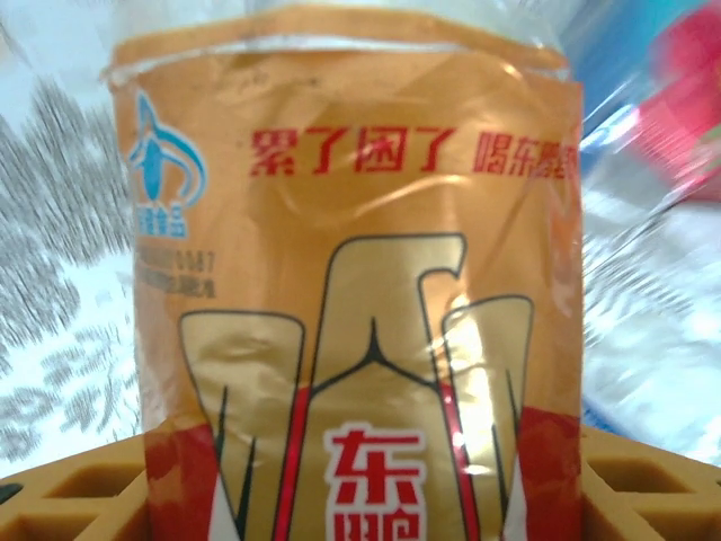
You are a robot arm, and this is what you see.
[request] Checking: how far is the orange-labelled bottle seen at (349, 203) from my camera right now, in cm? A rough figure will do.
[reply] 5
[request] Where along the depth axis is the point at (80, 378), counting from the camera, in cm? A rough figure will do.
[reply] 18
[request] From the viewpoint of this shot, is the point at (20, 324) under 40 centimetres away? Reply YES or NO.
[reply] YES
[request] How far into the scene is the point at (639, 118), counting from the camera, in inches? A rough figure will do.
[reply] 5
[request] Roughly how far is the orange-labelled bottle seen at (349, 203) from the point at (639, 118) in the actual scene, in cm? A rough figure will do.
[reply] 10
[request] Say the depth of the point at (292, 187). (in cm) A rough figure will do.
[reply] 5
